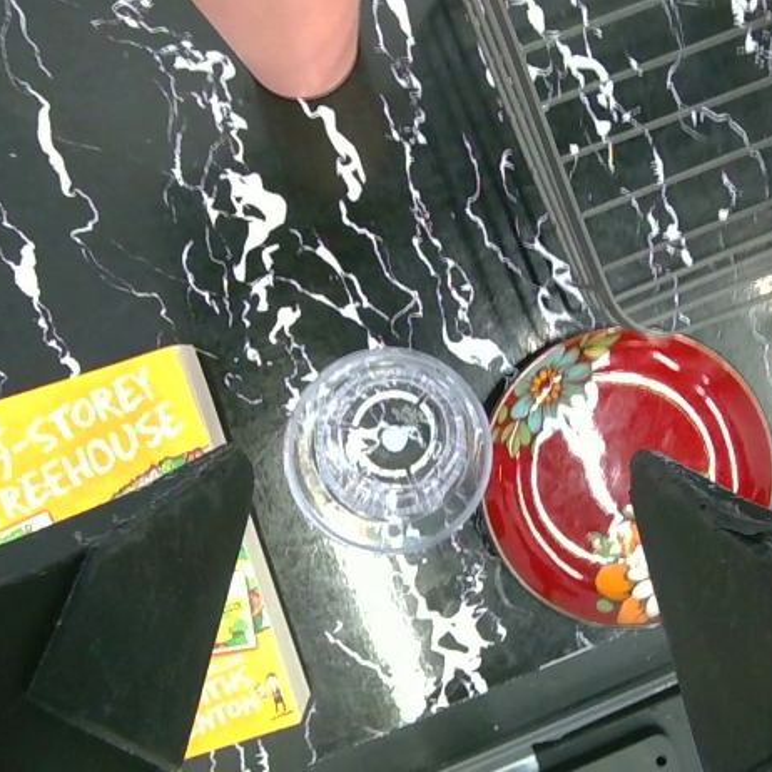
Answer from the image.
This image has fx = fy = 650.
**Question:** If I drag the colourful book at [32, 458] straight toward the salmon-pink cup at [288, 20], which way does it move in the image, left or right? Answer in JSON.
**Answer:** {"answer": "right"}

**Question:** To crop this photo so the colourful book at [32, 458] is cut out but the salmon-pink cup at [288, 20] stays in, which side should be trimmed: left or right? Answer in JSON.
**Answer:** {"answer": "left"}

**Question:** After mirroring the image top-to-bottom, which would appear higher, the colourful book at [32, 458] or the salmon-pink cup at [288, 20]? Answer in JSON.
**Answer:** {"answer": "the colourful book"}

